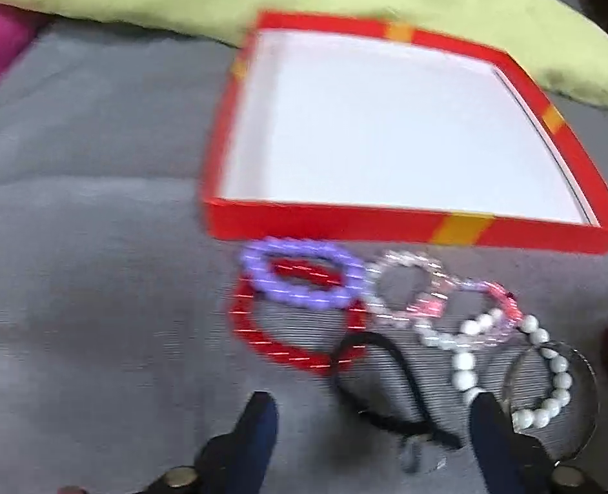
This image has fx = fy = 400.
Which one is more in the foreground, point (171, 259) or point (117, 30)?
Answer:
point (171, 259)
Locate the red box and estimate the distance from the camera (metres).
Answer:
(408, 226), 0.209 m
